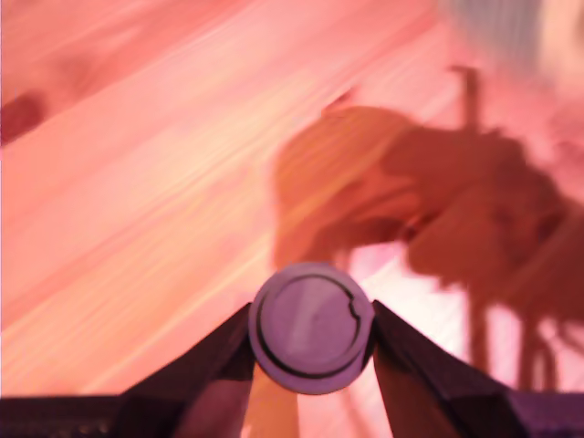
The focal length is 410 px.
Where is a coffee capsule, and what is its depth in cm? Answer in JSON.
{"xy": [312, 327], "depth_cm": 12.1}
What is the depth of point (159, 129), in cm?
24.4
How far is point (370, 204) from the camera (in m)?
0.231
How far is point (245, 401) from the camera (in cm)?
11.5
